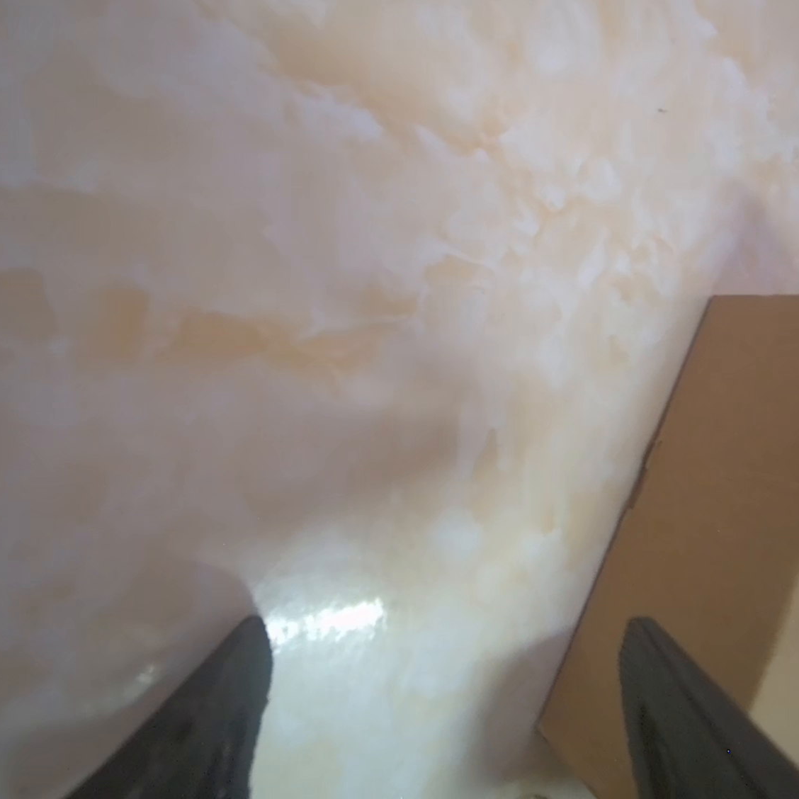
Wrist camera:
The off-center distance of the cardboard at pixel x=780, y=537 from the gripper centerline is 9.0 centimetres right.
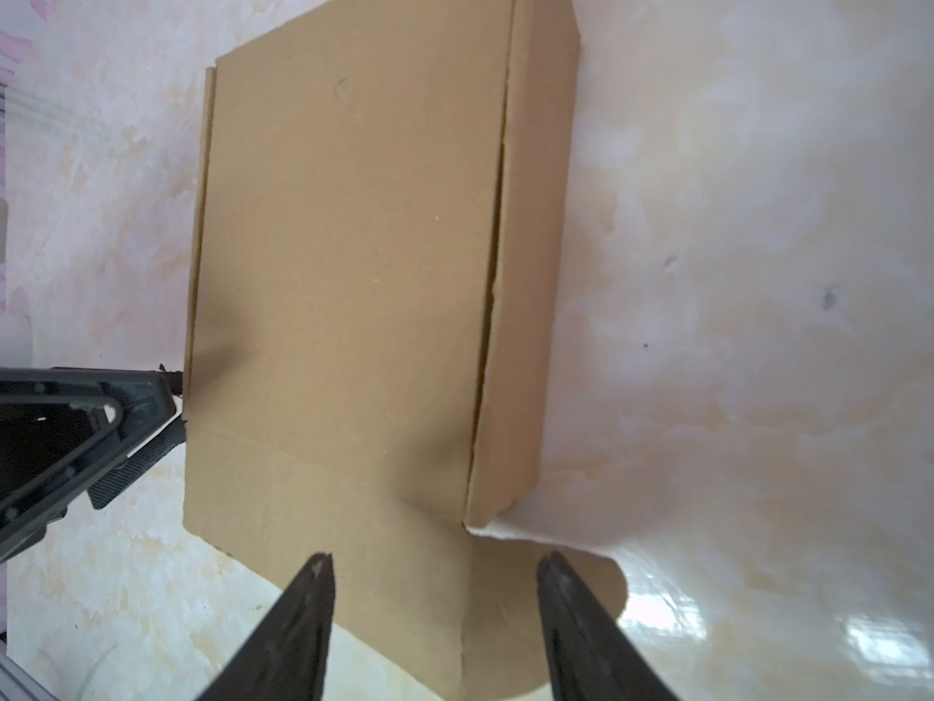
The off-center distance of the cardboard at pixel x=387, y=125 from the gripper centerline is 1.2 centimetres left.
